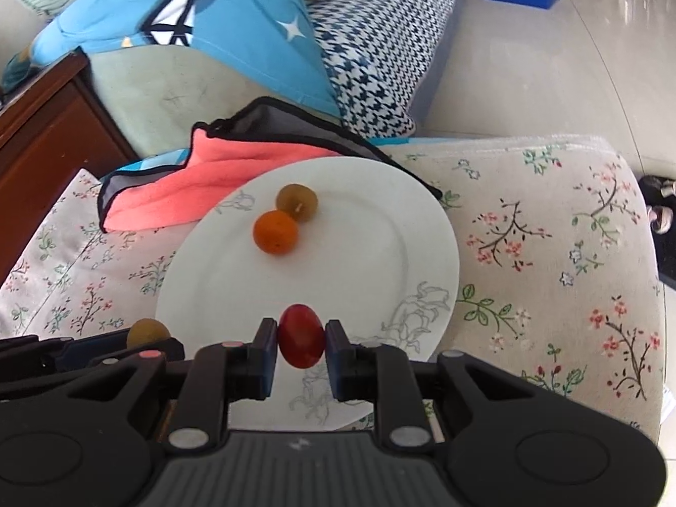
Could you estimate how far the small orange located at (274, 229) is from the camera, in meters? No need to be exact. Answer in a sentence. From the lens, the small orange located at (274, 229) is about 0.24 meters away.
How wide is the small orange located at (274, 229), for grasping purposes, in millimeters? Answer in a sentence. A grasp on the small orange located at (274, 229) requires a jaw opening of about 30 millimeters.
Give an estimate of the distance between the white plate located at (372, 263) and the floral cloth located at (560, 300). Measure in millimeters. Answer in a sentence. Measured in 3D, the distance from the white plate located at (372, 263) to the floral cloth located at (560, 300) is 118 millimeters.
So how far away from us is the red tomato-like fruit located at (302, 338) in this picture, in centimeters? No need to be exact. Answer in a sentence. Measured from the camera, the red tomato-like fruit located at (302, 338) is 13 centimeters away.
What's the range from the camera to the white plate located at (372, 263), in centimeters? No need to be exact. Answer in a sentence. Looking through the camera, the white plate located at (372, 263) is about 23 centimeters away.
